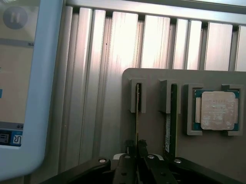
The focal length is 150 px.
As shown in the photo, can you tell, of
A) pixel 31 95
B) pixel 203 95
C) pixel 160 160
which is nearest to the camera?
pixel 160 160

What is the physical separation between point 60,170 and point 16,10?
0.179 metres

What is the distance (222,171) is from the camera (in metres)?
0.182

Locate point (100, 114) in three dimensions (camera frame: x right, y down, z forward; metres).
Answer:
(-0.026, 0.025, 0.181)

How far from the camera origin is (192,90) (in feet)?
0.561

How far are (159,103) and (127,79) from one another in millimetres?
48

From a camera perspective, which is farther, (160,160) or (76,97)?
(76,97)

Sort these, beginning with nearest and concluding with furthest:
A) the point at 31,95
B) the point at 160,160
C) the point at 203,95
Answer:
the point at 160,160
the point at 31,95
the point at 203,95

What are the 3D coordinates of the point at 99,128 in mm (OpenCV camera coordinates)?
(-28, 41, 181)

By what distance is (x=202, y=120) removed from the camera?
0.167 m

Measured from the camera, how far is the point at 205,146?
180 millimetres

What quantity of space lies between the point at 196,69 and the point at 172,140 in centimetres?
9.2

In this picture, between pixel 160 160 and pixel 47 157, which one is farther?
pixel 47 157

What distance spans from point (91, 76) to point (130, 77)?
47 mm

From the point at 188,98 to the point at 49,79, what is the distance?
5.84 inches

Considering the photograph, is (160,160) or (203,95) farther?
(203,95)

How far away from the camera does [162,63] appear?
0.603 ft

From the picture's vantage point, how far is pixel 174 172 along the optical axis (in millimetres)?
93

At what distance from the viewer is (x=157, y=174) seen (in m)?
0.080

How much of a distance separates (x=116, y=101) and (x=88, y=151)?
69 mm

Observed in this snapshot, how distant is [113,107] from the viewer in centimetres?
18.0

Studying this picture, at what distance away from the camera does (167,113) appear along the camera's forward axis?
0.161 meters

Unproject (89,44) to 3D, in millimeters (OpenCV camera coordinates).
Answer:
(-40, -59, 182)
